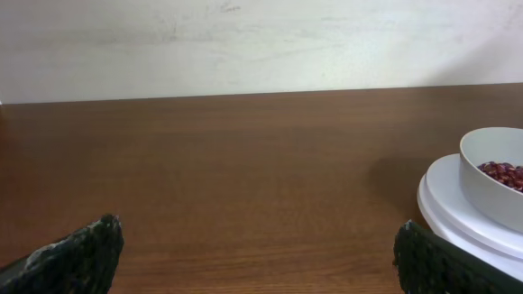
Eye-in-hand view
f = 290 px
[request] How far from the tips of my gripper is the bowl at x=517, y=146? Don't use digits.
[reply] thirty-four centimetres
